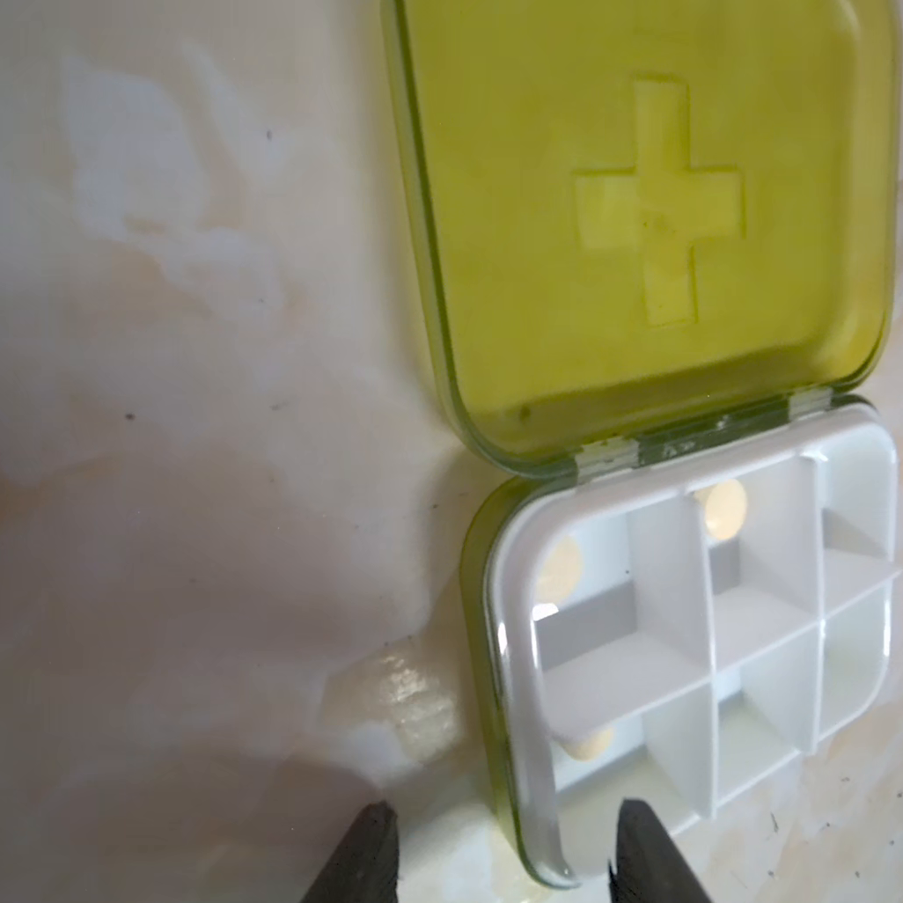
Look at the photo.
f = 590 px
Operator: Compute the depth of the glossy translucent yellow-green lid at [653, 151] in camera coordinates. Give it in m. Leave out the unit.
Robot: 0.098
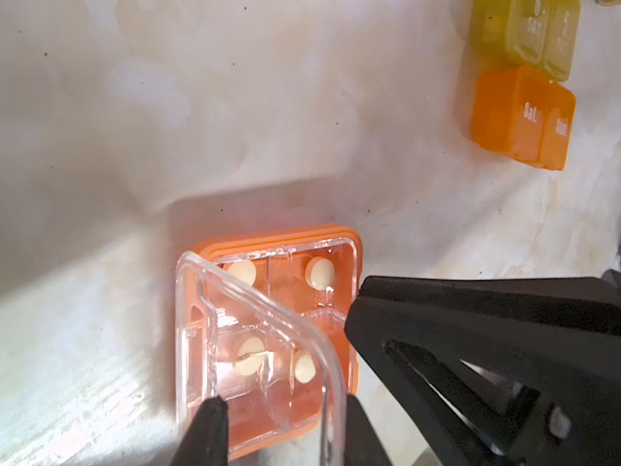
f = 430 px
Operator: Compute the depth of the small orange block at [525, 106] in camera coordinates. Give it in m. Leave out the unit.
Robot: 0.211
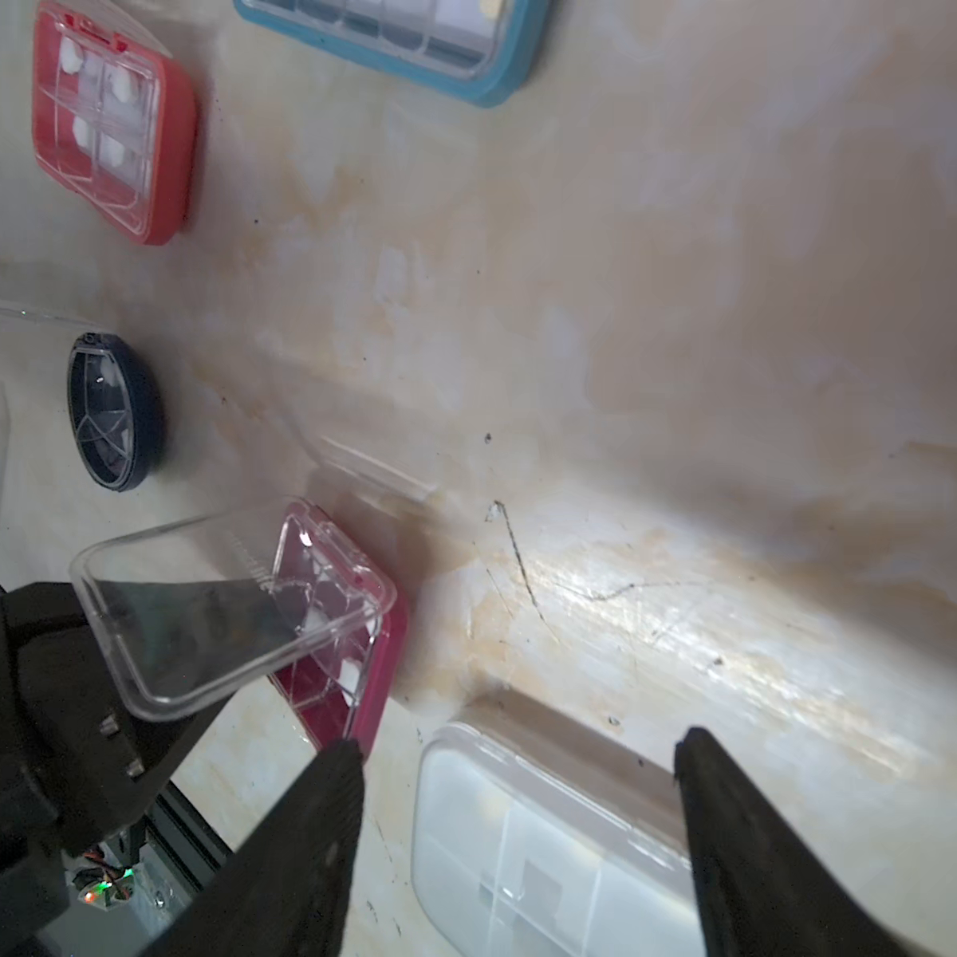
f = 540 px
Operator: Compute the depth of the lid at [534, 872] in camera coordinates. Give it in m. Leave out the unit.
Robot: 0.151
